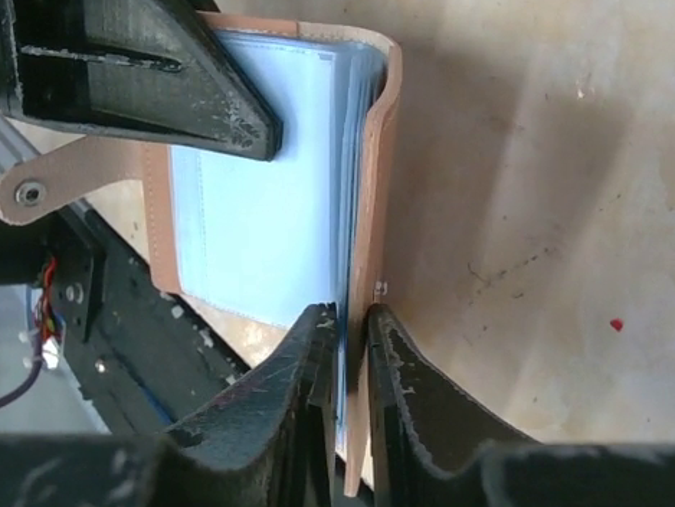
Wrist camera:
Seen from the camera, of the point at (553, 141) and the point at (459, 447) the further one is the point at (553, 141).
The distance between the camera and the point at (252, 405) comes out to 0.087 m.
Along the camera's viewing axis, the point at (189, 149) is 0.207 m out.
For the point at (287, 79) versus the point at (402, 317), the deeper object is the point at (402, 317).
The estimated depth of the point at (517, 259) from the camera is 0.175 m.
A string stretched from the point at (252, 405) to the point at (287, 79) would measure 0.117 m.
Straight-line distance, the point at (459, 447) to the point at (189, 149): 0.160 m.
